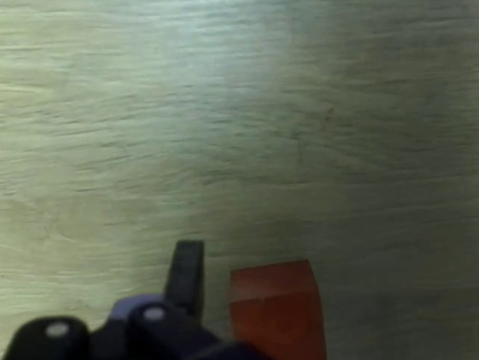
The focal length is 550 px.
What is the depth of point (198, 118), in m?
0.26
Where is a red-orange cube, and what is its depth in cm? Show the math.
Position in the image: (274, 292)
Edge pixels: (232, 327), (322, 314)
Span in pixels = sqrt((322 - 232)**2 + (327 - 314)**2) = 91 px
Real span ~ 3.9 cm
Depth = focal length * real span / span in pixels = 550 * 3.9 / 91 = 23.6 cm
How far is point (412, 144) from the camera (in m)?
0.26
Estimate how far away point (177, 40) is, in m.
0.25
